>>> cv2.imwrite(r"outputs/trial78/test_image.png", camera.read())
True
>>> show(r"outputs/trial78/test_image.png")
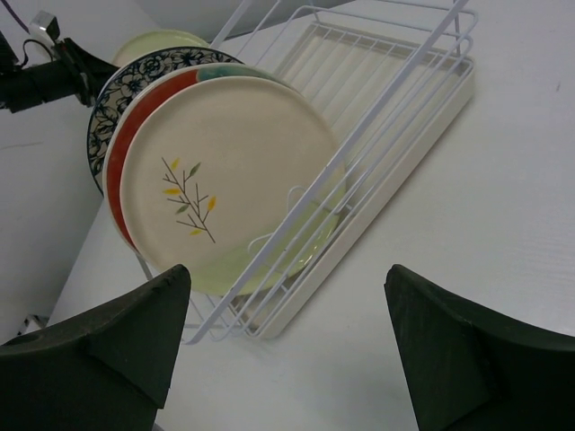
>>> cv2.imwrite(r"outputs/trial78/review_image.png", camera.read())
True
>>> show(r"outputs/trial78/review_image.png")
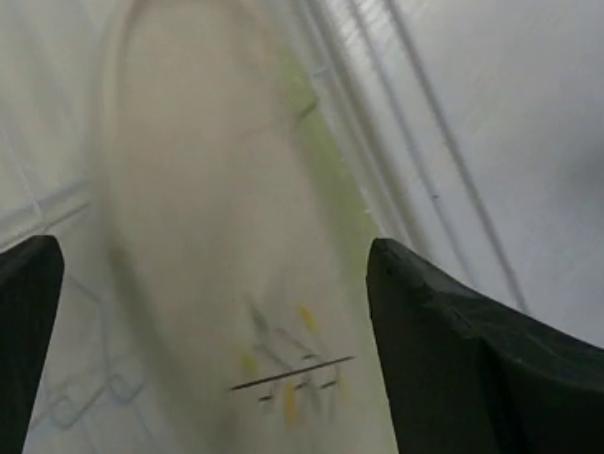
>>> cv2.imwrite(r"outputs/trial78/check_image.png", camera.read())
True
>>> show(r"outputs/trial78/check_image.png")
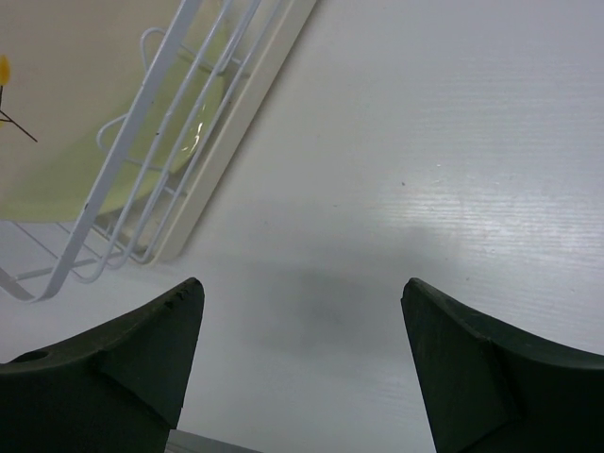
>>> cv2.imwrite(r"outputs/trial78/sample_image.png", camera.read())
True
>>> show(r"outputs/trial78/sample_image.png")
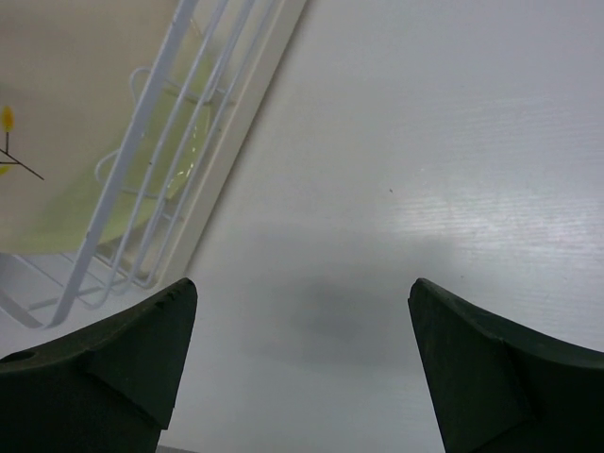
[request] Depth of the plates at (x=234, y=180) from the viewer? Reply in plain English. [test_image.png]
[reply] Approximately 0.323 m.
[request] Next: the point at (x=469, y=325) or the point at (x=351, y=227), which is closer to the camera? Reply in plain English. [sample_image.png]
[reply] The point at (x=469, y=325) is nearer.
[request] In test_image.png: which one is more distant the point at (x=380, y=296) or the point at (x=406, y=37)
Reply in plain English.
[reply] Farther: the point at (x=406, y=37)
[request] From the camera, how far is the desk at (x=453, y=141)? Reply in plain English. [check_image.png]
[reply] Somewhere near 0.271 m.
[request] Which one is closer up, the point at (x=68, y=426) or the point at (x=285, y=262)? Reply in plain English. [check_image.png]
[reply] The point at (x=68, y=426), it seems.
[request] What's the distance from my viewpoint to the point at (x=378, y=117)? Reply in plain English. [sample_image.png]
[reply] 0.299 m or so.
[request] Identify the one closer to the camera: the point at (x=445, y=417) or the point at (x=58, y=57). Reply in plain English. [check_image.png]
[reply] Looks like the point at (x=445, y=417).
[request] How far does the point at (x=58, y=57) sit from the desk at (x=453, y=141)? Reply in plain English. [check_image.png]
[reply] Just about 0.257 m.
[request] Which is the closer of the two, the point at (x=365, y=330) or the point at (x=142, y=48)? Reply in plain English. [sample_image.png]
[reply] the point at (x=142, y=48)
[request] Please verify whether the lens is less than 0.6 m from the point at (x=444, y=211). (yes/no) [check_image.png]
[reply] yes
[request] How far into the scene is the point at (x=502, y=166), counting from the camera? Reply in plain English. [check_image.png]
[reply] It's about 0.262 m away.
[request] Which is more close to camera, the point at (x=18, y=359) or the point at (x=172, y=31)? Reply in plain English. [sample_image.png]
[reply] It's the point at (x=18, y=359).
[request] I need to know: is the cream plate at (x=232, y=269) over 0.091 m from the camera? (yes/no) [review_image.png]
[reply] yes
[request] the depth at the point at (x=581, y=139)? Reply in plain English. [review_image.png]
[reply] The point at (x=581, y=139) sits about 0.383 m away.
